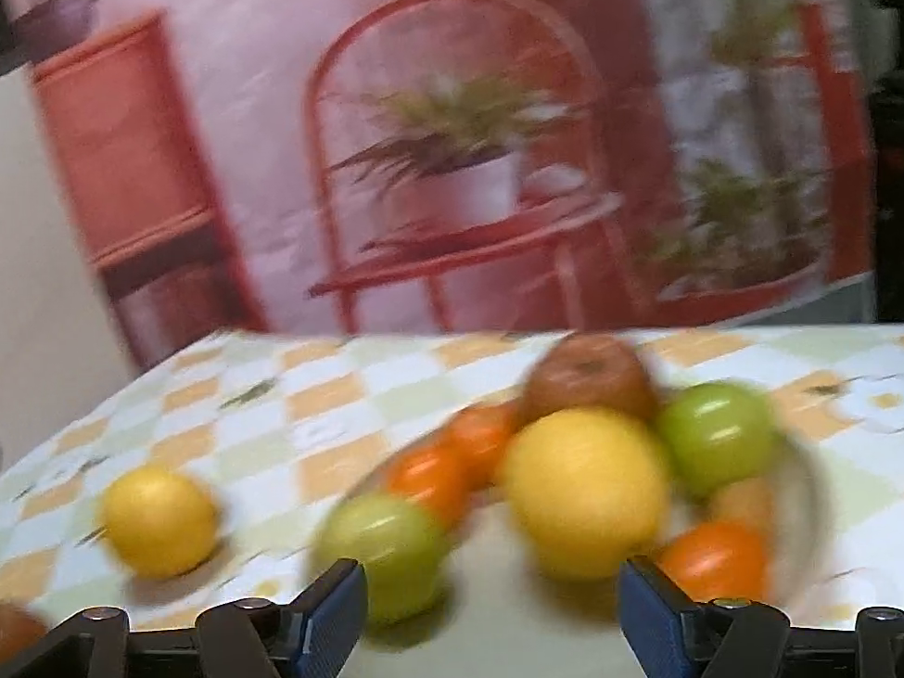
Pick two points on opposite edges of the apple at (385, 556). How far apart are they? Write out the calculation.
Physical size: about 4.9 cm
Edge pixels: (335, 508), (434, 603)
Apparent size = sqrt((434 - 335)^2 + (603 - 508)^2) = 137 px
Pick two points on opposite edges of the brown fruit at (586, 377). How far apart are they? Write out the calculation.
Physical size: about 5.1 cm
Edge pixels: (525, 378), (651, 377)
Apparent size = sqrt((651 - 525)^2 + (378 - 377)^2) = 126 px
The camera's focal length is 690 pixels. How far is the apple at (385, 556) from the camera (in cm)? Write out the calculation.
Distance from the camera = focal length * physical size / apparent size = 690 * 4.9 / 137 = 24.7 cm
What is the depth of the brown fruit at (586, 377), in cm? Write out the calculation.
Distance from the camera = focal length * physical size / apparent size = 690 * 5.1 / 126 = 27.9 cm
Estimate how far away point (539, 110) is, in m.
0.89
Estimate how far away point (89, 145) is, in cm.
73.7
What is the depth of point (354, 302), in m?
0.93
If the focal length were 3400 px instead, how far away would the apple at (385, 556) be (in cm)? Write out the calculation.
Distance from the camera = focal length * physical size / apparent size = 3400 * 4.9 / 137 = 121.6 cm
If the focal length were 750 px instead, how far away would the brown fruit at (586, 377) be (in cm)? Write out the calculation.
Distance from the camera = focal length * physical size / apparent size = 750 * 5.1 / 126 = 30.4 cm
